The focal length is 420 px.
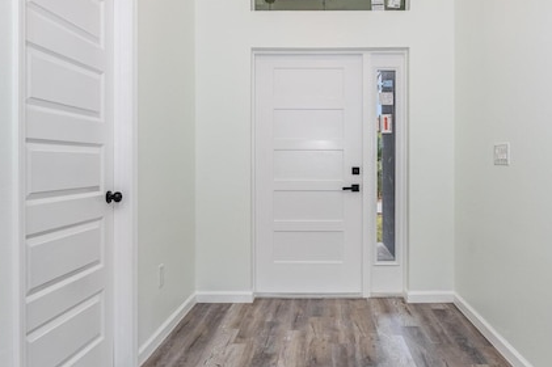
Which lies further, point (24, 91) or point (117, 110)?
point (117, 110)

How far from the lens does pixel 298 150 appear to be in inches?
133

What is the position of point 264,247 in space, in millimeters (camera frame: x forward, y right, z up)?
(3453, -85, -511)

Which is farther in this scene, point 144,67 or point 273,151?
point 273,151

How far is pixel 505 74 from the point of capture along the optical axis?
2.26 metres

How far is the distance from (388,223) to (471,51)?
145 cm

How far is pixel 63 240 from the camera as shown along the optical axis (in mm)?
1849

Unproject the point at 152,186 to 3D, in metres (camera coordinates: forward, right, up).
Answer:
(2.56, -0.72, -0.02)

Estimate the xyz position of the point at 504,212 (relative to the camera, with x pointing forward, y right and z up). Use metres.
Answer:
(2.31, 1.31, -0.17)

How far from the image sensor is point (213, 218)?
335 centimetres

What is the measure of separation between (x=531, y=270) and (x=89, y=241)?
2.14 meters

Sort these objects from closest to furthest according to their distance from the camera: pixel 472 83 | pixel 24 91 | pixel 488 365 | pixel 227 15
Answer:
pixel 24 91 < pixel 488 365 < pixel 472 83 < pixel 227 15

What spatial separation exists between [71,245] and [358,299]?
7.18 ft

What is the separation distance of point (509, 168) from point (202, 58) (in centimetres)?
232

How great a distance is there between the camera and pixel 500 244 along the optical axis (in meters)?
2.37

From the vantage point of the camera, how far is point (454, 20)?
3.08 meters

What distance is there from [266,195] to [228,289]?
780mm

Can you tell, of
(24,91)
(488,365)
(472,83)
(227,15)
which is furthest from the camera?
(227,15)

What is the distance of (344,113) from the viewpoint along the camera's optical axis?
10.9 feet

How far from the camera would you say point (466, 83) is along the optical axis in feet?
9.46

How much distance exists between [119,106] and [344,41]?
1.78 m

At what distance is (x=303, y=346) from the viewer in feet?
8.30

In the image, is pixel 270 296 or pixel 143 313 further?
pixel 270 296
